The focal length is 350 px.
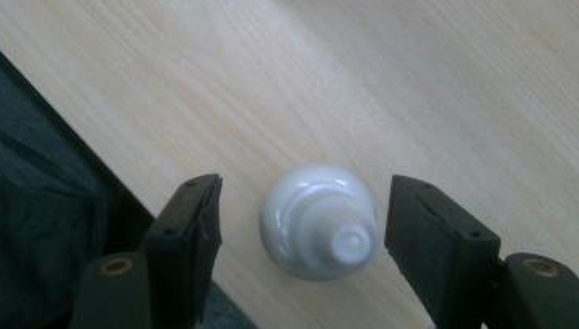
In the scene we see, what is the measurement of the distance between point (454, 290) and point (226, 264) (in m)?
0.09

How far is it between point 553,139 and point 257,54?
125 millimetres

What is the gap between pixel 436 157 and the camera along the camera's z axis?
0.15 meters

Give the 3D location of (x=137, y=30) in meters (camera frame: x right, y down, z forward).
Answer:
(-0.062, -0.055, 0.142)

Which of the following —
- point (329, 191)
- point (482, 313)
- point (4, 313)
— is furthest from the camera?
point (4, 313)

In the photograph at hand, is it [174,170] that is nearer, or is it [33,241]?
[174,170]

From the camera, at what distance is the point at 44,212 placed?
238 millimetres

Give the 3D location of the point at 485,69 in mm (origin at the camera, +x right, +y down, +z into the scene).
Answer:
(79, -39, 148)

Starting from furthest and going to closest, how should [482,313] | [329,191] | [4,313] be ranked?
[4,313]
[329,191]
[482,313]

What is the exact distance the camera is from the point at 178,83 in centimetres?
14.2

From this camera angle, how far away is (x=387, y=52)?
5.77 inches

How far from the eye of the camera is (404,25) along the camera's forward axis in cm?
14.7

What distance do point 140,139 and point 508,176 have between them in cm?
15.0

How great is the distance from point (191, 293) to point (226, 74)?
9.7 cm

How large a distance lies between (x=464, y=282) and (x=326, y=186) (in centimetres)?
6.8

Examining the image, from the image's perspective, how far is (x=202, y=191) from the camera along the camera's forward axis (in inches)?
3.44

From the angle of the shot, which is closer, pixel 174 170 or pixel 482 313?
pixel 482 313

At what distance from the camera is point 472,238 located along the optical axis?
0.227 ft

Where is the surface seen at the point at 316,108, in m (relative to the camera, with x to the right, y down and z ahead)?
(0.011, -0.023, 0.144)

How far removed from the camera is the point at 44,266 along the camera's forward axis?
0.24 m

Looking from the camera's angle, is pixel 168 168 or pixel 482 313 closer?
pixel 482 313

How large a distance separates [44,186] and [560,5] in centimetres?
30.7

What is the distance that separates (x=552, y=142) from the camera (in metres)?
0.15
